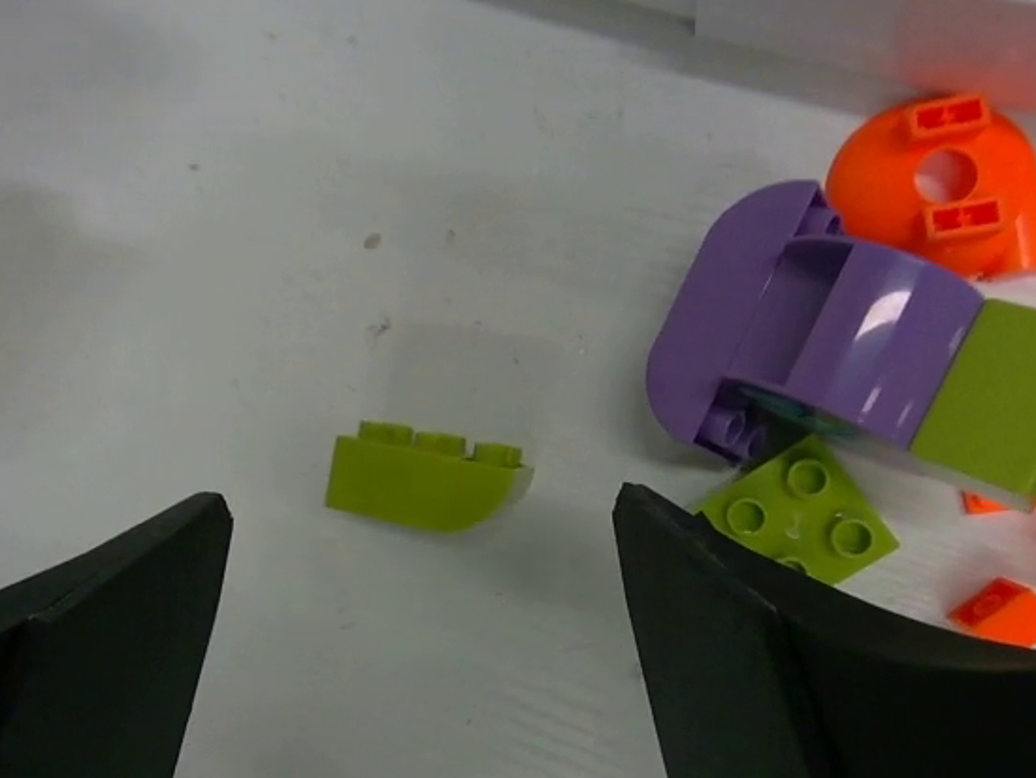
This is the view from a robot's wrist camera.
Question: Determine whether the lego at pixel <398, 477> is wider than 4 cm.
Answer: No.

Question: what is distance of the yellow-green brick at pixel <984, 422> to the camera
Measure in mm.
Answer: 130 mm.

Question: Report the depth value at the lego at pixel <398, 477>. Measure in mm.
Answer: 188 mm.

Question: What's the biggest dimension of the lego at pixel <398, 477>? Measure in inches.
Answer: 1.9 in.

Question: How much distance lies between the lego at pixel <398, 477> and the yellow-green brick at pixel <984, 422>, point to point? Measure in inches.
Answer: 4.8 in.

